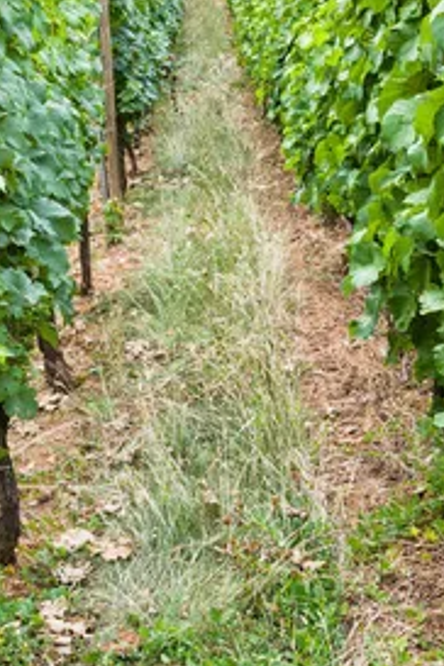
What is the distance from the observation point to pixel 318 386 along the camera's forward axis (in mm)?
4815

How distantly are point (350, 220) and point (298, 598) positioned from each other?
3.42m

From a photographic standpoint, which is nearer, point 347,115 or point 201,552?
point 201,552

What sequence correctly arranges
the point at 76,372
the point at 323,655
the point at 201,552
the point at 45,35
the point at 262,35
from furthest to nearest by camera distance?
the point at 262,35, the point at 76,372, the point at 45,35, the point at 201,552, the point at 323,655

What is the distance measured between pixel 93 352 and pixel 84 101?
1531 mm

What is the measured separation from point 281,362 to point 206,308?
78 centimetres

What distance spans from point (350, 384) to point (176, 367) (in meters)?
0.90

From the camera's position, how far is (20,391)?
3.60 metres

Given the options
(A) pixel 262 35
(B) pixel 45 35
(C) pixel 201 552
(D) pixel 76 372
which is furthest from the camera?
(A) pixel 262 35

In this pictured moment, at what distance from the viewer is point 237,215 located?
21.2ft

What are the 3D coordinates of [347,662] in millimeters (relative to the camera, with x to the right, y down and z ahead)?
(400, 1038, 3056)

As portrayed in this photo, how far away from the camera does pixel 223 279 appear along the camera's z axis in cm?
548

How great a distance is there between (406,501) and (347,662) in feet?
3.08

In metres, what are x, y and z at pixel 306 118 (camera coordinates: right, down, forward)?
(0.59, -1.50, 6.44)

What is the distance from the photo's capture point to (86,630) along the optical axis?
3.45m

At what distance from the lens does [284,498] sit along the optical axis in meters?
3.80

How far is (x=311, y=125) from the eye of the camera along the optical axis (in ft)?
20.4

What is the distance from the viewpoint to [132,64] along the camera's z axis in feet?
30.5

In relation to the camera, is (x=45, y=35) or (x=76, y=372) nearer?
(x=45, y=35)

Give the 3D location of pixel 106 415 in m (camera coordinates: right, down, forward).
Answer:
(-0.57, 0.40, 4.70)

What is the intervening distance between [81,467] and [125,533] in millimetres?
649

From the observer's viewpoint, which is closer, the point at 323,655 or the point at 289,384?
the point at 323,655

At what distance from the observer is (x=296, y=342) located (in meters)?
5.09
